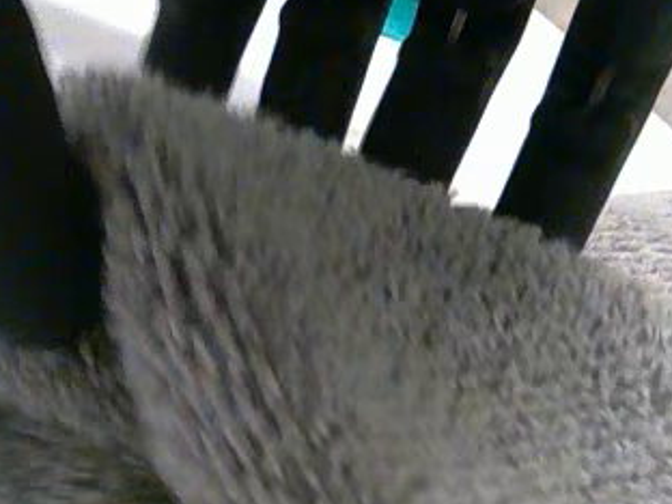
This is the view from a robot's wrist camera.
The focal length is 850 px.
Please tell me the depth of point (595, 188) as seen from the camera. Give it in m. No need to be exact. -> 0.14 m.
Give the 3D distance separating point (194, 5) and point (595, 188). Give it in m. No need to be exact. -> 0.07 m.
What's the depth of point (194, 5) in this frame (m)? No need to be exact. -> 0.14 m.
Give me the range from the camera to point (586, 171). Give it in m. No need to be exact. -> 0.13 m.
